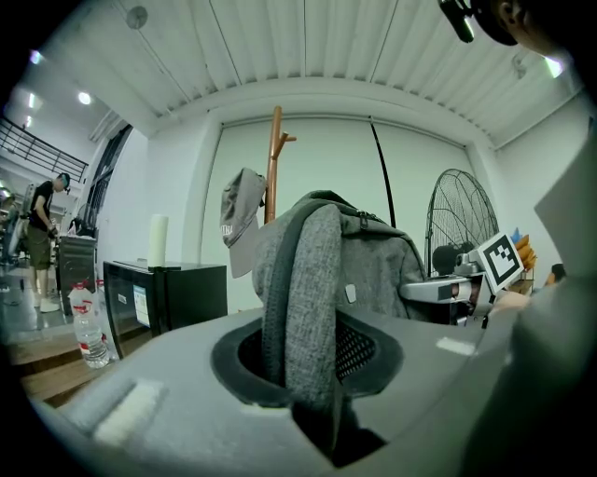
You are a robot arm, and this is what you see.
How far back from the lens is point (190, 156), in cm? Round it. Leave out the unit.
107
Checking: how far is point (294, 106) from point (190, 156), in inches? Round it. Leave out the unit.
47
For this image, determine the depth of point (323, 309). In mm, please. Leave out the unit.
71
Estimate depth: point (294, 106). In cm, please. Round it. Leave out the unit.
119
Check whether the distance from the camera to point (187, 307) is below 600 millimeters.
Yep.
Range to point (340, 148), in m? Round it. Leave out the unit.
1.21
